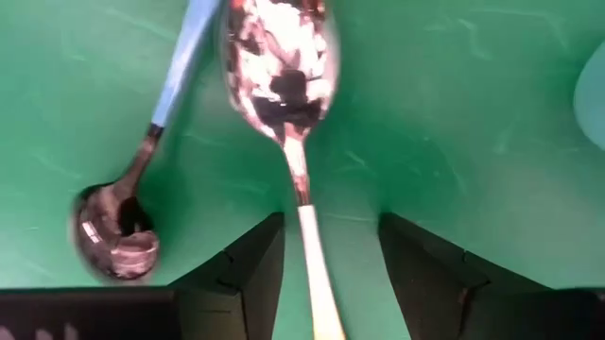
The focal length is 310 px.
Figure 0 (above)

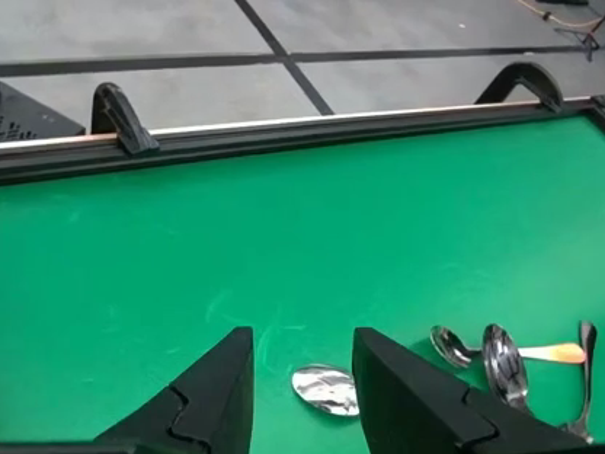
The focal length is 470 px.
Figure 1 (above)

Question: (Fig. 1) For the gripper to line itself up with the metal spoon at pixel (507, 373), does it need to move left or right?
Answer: right

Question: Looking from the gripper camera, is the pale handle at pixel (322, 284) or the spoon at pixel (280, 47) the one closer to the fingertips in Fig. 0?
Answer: pale handle

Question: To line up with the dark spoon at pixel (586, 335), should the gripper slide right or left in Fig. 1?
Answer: right

